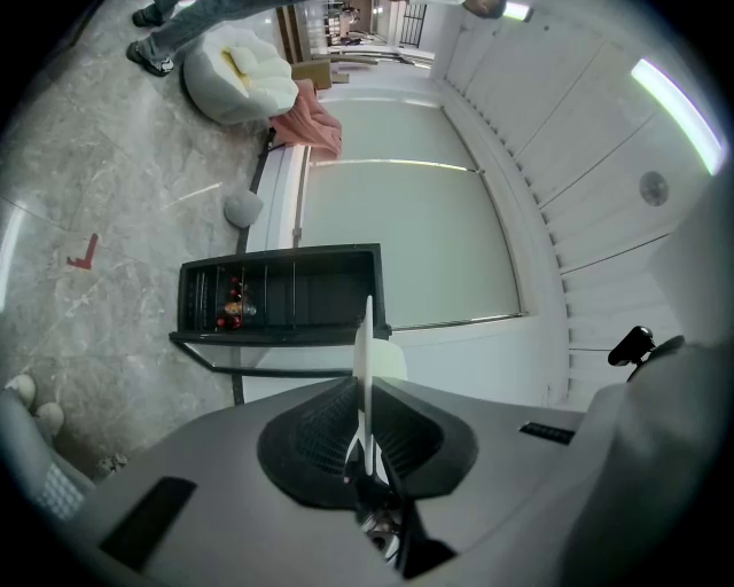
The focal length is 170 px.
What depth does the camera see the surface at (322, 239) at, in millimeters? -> 1365 mm.
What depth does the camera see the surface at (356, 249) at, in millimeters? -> 663 mm.
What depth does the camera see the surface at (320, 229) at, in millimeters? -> 1381 mm.
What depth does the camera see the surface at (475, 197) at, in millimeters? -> 1517 mm.
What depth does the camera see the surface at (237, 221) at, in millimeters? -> 1019 mm.
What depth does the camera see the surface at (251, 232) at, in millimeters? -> 1130 mm.
